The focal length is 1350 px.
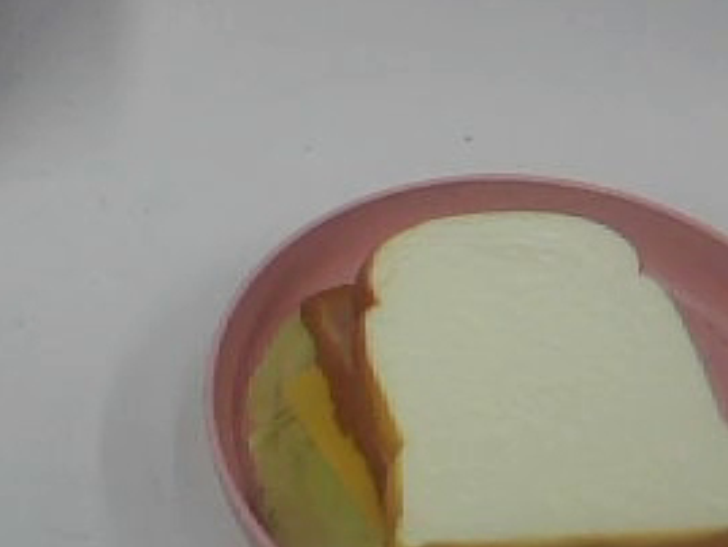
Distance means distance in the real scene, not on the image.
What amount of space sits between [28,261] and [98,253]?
2.6 centimetres

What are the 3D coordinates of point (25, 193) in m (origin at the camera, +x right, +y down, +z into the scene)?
(-0.133, -0.032, 0.527)

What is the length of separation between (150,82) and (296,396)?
0.202m

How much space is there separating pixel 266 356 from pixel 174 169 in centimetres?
12.1

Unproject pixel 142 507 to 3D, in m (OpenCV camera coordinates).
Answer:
(-0.071, 0.075, 0.424)

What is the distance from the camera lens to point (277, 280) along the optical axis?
1.529ft

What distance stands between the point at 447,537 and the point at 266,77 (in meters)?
0.279

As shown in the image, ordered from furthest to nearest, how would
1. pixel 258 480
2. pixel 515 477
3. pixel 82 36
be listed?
pixel 82 36 → pixel 258 480 → pixel 515 477

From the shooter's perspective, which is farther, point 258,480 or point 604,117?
point 604,117

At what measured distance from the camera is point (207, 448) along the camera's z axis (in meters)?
0.444

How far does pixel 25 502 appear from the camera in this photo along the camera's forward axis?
42.3 centimetres

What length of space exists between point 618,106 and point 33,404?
0.281 m

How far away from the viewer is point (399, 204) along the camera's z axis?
19.35 inches

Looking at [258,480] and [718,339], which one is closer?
[258,480]

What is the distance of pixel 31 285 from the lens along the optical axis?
1.612 feet

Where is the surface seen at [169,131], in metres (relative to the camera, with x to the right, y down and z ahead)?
(-0.081, -0.059, 0.560)

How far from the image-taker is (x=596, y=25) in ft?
2.065

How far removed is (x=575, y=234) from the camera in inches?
18.01

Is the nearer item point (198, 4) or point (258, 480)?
point (258, 480)

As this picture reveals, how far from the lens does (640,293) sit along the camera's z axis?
1.444 ft

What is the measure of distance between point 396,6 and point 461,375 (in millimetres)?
270

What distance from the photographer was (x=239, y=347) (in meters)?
0.449

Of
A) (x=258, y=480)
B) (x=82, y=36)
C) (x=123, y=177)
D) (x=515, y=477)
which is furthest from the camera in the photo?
(x=82, y=36)
